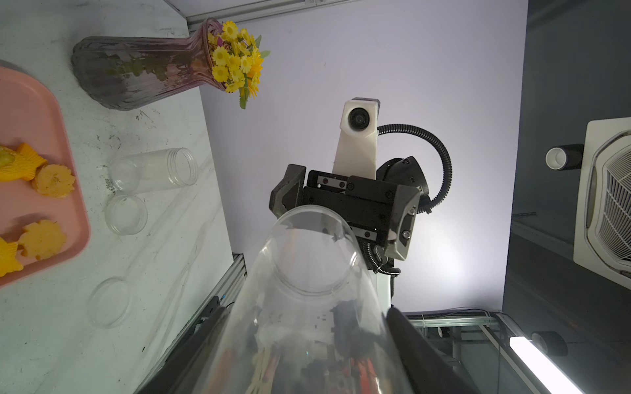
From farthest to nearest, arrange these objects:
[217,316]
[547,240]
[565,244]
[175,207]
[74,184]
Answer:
[547,240], [565,244], [175,207], [74,184], [217,316]

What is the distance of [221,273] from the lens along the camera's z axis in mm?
687

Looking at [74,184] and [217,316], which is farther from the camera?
[74,184]

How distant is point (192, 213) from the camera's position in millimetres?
575

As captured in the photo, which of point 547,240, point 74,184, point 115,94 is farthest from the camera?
point 547,240

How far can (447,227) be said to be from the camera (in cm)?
75.2

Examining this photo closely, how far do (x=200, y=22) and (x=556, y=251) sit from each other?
3133 mm

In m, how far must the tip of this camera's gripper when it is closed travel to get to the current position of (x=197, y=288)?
0.582

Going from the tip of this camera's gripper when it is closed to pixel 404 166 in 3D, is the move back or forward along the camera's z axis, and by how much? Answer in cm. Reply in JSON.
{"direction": "forward", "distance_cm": 20.4}

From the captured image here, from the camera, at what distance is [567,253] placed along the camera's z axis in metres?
1.957

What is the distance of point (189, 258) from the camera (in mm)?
551

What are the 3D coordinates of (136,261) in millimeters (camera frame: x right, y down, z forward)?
(-317, 115, 404)

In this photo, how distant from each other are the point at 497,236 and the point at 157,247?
0.983 meters

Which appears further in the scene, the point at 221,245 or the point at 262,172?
the point at 262,172

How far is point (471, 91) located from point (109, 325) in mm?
977

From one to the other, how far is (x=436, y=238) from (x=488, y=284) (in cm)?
25.2

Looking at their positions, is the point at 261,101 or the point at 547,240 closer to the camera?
the point at 261,101

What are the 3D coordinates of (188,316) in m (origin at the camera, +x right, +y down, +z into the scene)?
(-0.289, 0.272, 0.527)

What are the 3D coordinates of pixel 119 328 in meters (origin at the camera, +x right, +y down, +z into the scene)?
(-0.312, 0.206, 0.362)

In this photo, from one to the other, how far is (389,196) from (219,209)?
0.614 metres

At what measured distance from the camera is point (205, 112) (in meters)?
0.736

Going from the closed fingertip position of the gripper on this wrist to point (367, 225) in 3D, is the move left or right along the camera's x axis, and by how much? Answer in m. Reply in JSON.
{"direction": "right", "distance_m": 0.061}

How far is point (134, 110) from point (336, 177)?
17.00 inches

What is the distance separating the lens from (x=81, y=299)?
0.312 meters

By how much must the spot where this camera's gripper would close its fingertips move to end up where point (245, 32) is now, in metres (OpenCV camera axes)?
(-0.098, -0.278, 0.238)

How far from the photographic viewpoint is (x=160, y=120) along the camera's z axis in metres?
0.498

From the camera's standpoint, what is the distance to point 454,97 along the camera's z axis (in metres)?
0.664
